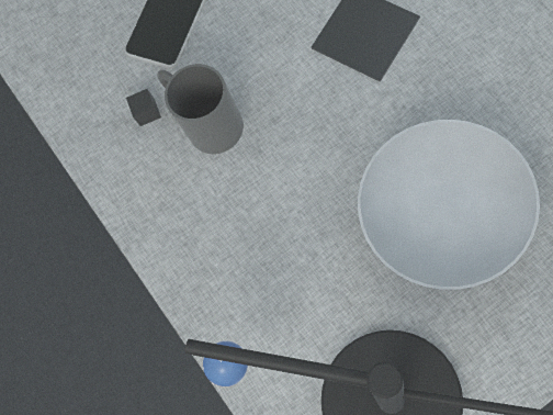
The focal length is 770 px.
[request] Determine whether the cube @ (143, 108) is located at a distance greater than 2 m from the camera.
[reply] No
[request] Looking at this photo, what's the depth of the phone @ (171, 12)?
[reply] Approximately 0.992 m
[request] As seen in the photo, which lies farther from the camera: the surface at (24, 235) or the bowl @ (448, 204)?
[reply] The surface at (24, 235)
[request] Depth estimate for the mug @ (199, 100), please.
[reply] Approximately 0.933 m
[request] depth of the surface at (477, 222)
[reply] Approximately 0.850 m
